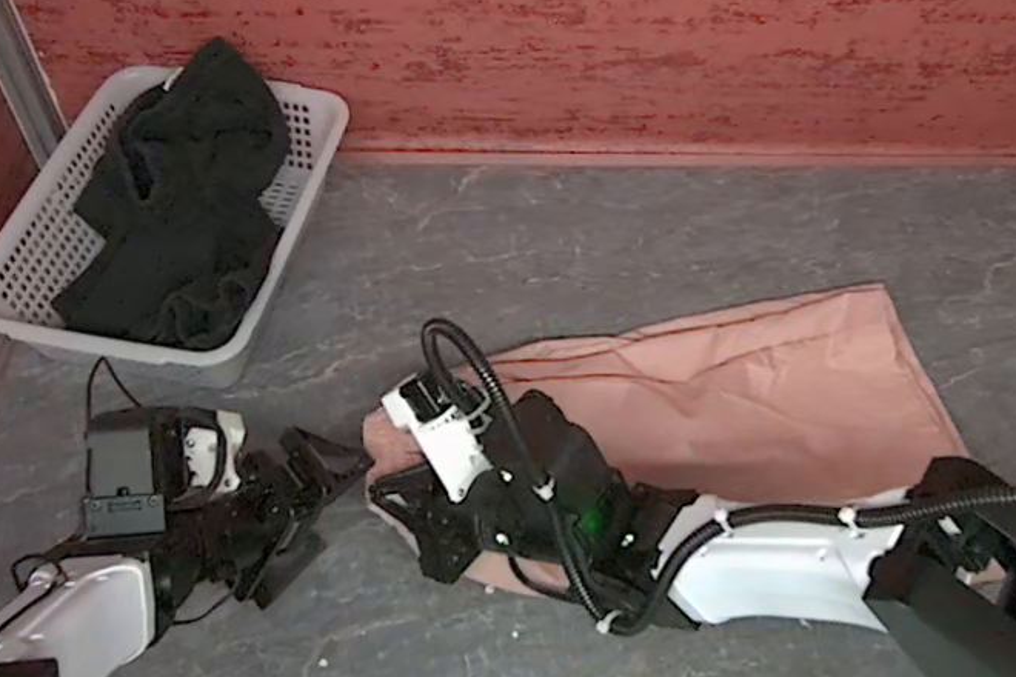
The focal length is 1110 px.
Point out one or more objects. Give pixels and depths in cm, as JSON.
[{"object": "black shorts in basket", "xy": [200, 151], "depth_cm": 110.8}, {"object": "white perforated plastic basket", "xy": [311, 119], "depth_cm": 116.3}]
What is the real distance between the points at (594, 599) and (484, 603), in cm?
24.1
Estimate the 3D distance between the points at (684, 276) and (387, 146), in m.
0.375
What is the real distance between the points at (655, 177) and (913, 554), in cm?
74.9
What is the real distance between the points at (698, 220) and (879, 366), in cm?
25.0
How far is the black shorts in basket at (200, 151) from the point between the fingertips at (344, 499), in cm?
40.5
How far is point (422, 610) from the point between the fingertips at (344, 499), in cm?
11.1
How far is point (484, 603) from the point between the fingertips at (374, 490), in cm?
14.0
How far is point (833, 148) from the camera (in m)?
1.264
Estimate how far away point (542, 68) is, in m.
1.175
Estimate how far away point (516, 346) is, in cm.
104.4
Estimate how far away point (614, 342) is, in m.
1.048
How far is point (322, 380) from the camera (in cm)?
104.7
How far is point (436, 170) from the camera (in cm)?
123.3
